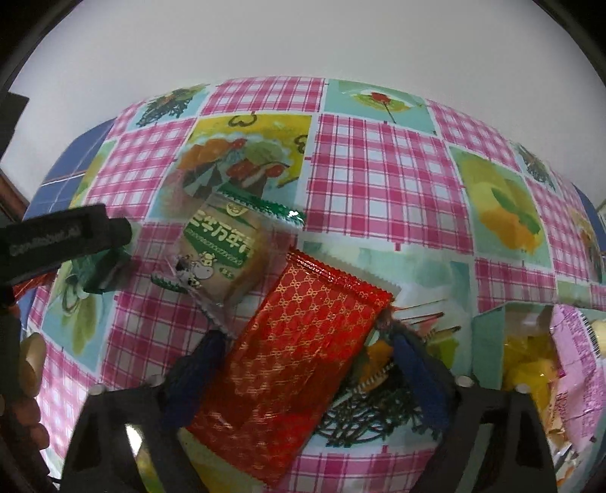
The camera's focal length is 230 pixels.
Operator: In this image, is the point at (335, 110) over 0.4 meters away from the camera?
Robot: no
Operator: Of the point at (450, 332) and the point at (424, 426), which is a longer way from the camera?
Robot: the point at (450, 332)
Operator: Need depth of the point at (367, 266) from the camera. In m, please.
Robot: 0.133 meters
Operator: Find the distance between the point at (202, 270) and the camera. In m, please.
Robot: 0.111 meters
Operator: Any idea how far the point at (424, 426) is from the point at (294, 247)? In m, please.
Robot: 0.129 meters
